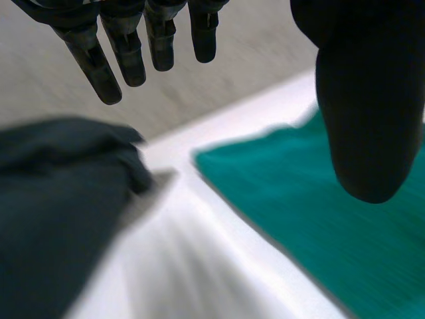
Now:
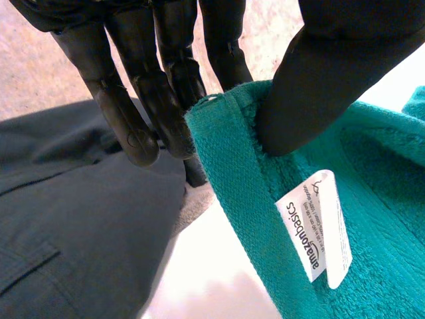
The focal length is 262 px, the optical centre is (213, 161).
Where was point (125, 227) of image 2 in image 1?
[66, 232]
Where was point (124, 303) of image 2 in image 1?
[62, 295]
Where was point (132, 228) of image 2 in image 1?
[73, 232]
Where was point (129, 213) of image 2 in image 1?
[72, 220]
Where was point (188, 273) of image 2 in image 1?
[123, 270]
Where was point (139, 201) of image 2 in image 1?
[82, 210]
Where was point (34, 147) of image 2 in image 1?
out of view
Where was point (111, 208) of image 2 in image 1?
[55, 216]
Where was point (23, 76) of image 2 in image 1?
out of view
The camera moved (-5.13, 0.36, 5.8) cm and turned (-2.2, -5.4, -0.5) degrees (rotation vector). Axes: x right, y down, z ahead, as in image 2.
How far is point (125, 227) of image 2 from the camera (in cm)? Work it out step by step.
In image 1: (66, 232)
Lens distortion: small
With the camera's turn undone = (66, 232) rotated by (2.2, 5.4, 0.5) degrees = (98, 217)
Parallax in x = 98 - 125 = -27 px
Pixels from centre = 98 - 213 = -115 px
Depth = (focal length * move right - pixels from centre * move ahead) / parallax = (262 * (-5.13) - (-115) * 5.8) / (-27) = (-1344.06 - (-667)) / (-27) = -677.06 / (-27) = 25.1 cm
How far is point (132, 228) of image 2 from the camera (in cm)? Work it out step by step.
In image 1: (73, 232)
Lens distortion: small
With the camera's turn undone = (73, 232) rotated by (2.2, 5.4, 0.5) degrees = (104, 217)
Parallax in x = 104 - 132 = -28 px
Pixels from centre = 104 - 213 = -109 px
Depth = (focal length * move right - pixels from centre * move ahead) / parallax = (262 * (-5.13) - (-109) * 5.8) / (-28) = (-1344.06 - (-632.2)) / (-28) = -711.86 / (-28) = 25.4 cm
